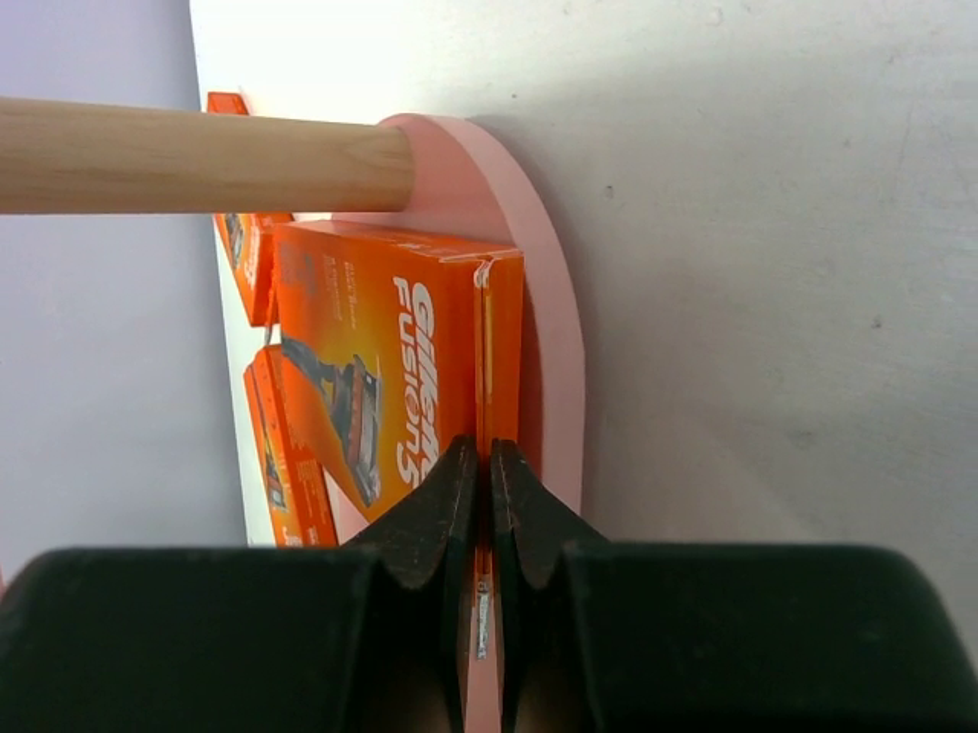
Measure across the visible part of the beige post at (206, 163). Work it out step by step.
Real size ~ 2.8 cm
Edges: (206, 115), (206, 211)
Apparent size = 211 - 115 = 96 px
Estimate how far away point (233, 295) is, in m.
0.632
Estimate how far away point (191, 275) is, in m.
0.718
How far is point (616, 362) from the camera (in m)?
0.179
